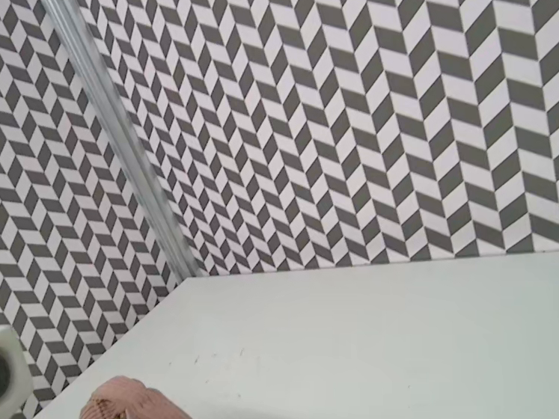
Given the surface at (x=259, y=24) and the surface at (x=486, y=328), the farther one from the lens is the surface at (x=259, y=24).
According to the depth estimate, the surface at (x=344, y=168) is 58 cm from the camera.
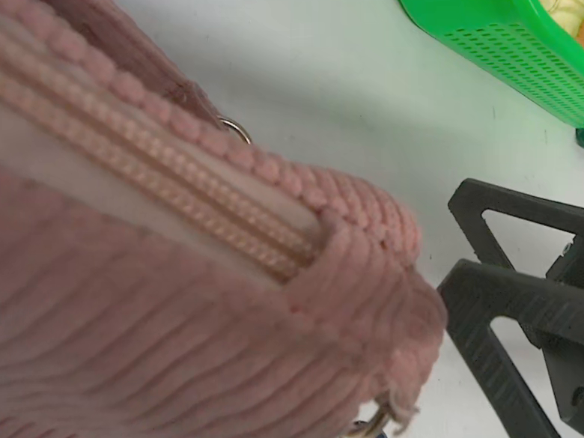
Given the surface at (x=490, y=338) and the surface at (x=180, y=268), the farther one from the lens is the surface at (x=490, y=338).
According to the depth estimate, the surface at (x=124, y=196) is 9 cm from the camera.
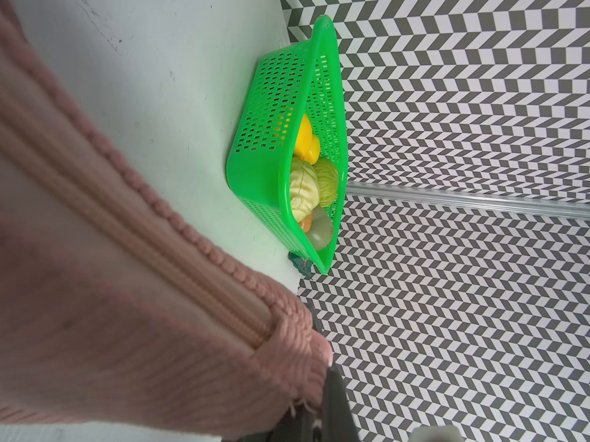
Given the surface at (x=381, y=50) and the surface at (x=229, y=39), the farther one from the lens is the surface at (x=381, y=50).
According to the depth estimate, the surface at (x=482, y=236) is 72 cm from the camera.
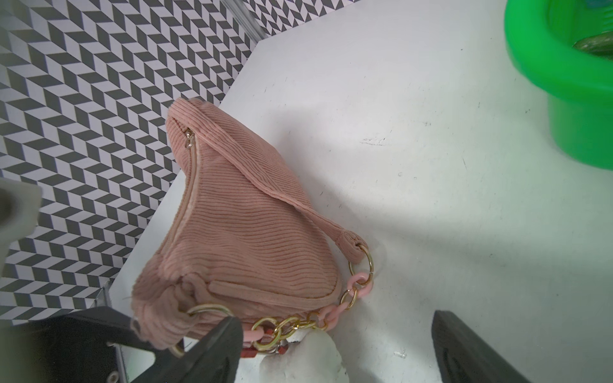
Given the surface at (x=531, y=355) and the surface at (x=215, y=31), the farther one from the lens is the surface at (x=215, y=31).
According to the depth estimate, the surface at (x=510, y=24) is 11 cm from the camera.
